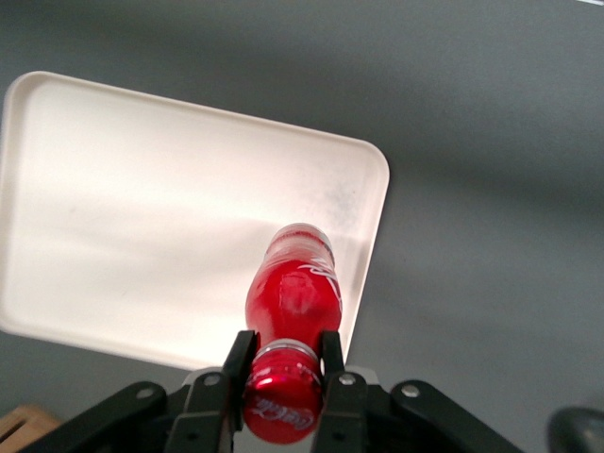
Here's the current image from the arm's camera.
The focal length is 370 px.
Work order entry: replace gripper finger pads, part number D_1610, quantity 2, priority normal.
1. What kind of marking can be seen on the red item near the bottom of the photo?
It has pale, cursive-style lettering on it.
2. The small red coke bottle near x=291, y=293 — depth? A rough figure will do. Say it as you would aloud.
Sixteen centimetres
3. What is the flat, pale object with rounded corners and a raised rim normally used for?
Holding or carrying items
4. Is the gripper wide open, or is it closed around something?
The gripper is closed around a red object.
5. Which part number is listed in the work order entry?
The part number listed is D_1610.
